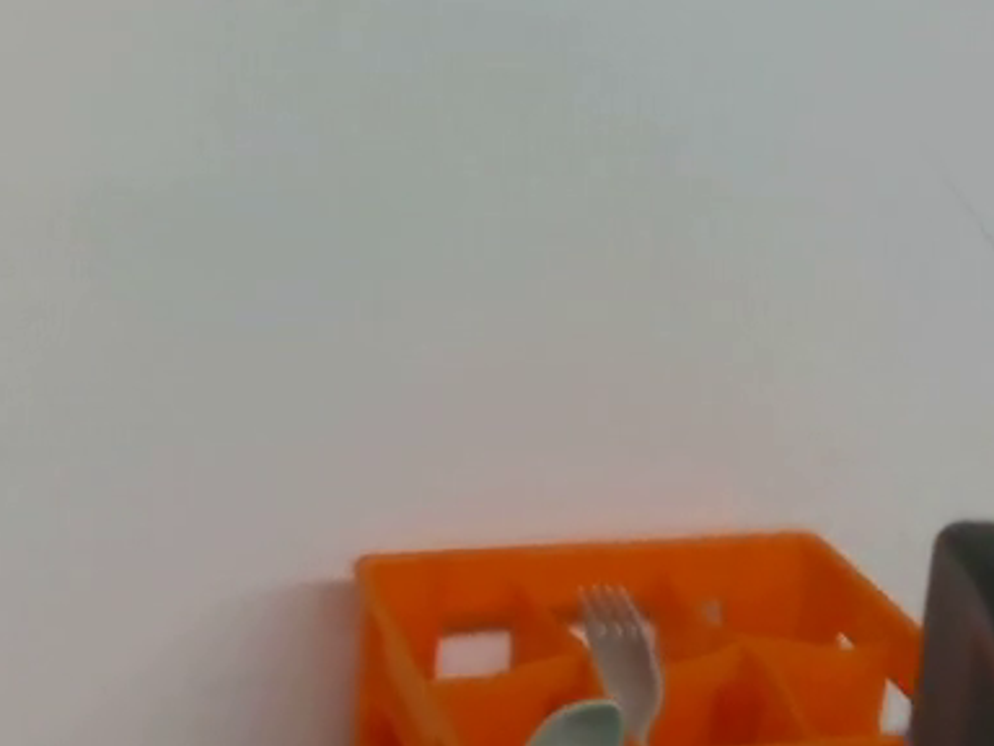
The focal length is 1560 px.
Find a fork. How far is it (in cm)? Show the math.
Location: (617, 654)
Opposite edges: (596, 673), (659, 651)
Span in pixels = √((659 - 596)² + (673 - 651)²) = 67 px
Real span ≈ 2.3 cm
Depth = focal length · real span / span in pixels = 1560 · 2.3 / 67 = 53.6 cm
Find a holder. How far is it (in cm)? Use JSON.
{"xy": [469, 736], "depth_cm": 52.7}
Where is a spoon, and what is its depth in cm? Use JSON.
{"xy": [573, 736], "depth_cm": 50.0}
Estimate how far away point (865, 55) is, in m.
0.603
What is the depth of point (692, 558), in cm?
62.3
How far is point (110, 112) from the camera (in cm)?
52.6
